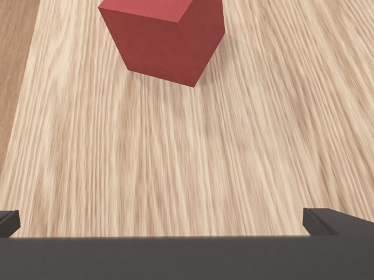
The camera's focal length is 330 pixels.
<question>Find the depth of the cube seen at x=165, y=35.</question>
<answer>6.1 inches</answer>
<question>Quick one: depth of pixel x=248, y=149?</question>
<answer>6.2 inches</answer>
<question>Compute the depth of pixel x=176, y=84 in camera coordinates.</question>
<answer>7.3 inches</answer>
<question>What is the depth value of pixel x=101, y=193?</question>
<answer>6.3 inches</answer>
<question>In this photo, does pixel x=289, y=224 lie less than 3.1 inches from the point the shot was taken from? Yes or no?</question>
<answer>No</answer>
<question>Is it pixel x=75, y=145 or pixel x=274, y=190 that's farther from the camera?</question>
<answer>Pixel x=75, y=145</answer>
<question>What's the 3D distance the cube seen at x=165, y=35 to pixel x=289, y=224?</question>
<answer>3.9 inches</answer>
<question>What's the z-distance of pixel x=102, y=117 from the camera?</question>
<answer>7.2 inches</answer>
